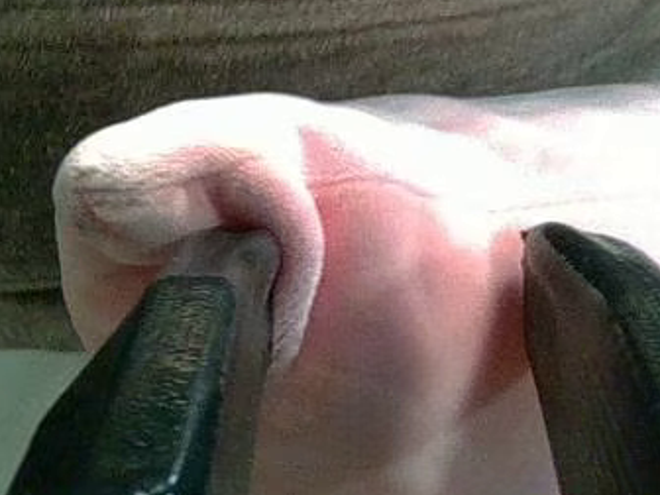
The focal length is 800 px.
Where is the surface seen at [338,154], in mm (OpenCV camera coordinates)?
(1, -13, 107)

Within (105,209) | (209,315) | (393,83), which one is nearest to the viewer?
(209,315)

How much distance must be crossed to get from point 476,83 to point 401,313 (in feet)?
0.19

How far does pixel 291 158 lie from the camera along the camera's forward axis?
103 mm

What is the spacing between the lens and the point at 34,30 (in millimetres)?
108

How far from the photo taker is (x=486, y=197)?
0.12 meters

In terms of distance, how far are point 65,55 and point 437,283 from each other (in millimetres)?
60

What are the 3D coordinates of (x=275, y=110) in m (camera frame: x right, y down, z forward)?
(-0.007, -0.019, 0.108)

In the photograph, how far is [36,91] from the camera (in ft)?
0.37

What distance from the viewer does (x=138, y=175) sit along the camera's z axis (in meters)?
0.10

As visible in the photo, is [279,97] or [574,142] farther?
[574,142]

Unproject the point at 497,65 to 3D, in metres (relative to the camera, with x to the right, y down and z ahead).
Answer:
(0.030, -0.033, 0.143)

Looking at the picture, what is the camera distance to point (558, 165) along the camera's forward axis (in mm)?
134

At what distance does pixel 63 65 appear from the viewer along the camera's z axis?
0.11 metres

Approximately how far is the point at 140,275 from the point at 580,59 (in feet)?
0.32

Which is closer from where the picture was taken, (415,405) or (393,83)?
(415,405)

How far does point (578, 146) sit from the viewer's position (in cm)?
14.0

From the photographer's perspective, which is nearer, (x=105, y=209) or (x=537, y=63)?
(x=105, y=209)

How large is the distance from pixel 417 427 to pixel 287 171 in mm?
38

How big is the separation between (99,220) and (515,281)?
0.186 feet

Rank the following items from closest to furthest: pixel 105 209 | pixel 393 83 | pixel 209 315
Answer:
pixel 209 315, pixel 105 209, pixel 393 83

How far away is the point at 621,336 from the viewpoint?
74 millimetres

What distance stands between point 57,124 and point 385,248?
2.06 inches
